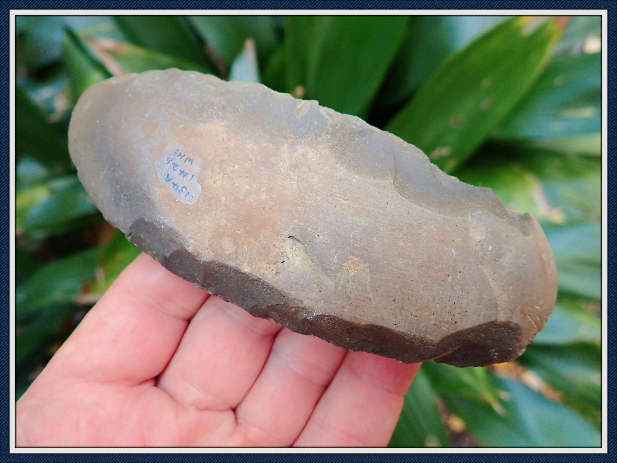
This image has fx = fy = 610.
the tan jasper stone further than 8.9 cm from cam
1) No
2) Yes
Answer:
2) Yes
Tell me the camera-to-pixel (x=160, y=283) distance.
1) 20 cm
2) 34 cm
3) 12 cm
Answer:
1) 20 cm
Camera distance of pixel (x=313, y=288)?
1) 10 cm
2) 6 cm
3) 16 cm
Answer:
3) 16 cm
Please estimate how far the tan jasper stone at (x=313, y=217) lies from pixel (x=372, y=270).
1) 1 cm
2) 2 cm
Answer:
2) 2 cm
